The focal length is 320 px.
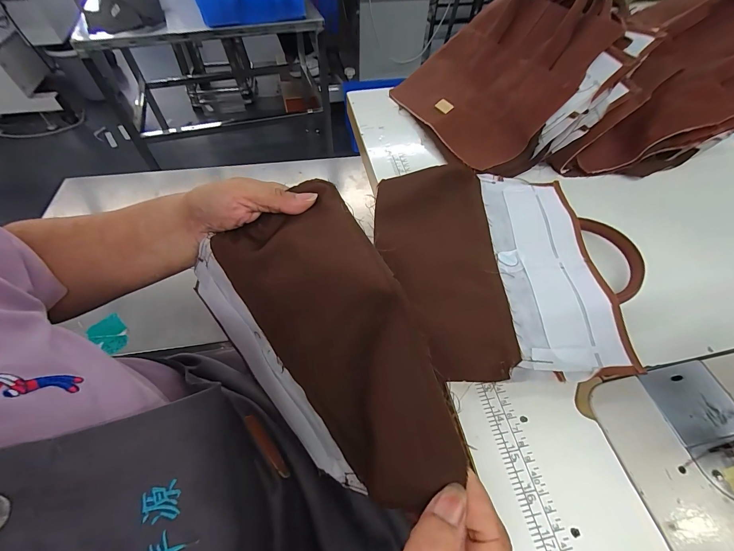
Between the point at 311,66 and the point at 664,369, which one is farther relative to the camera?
the point at 311,66

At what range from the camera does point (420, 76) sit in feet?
1.69

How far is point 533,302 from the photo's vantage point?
293 millimetres

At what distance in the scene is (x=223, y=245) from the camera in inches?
10.26

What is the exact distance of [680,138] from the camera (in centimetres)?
37.1

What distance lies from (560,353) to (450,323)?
94 mm

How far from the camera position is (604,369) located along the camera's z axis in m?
0.26

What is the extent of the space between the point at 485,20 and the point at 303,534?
68.4cm

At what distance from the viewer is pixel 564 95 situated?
0.38 meters

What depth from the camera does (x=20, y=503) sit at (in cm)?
13.1

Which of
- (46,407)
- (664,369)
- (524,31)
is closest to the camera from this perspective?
(46,407)

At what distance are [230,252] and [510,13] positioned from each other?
512mm

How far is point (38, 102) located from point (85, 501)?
93.01 inches

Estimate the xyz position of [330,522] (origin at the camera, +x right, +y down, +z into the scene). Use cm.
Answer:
(-3.4, 23.5, 30.1)

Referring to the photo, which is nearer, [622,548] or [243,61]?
[622,548]

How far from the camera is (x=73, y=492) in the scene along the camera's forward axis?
143mm

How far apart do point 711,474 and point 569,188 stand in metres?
0.31

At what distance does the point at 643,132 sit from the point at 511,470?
42.4 cm

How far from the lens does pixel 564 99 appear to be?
14.92 inches

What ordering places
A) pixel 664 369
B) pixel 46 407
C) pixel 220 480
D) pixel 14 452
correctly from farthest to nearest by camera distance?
pixel 664 369 → pixel 220 480 → pixel 46 407 → pixel 14 452

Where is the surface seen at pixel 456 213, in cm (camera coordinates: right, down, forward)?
(9.9, -6.8, 34.8)

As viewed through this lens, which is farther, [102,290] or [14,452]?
[102,290]

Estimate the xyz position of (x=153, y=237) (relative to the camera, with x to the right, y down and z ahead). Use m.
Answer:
(-0.188, -0.034, 0.278)
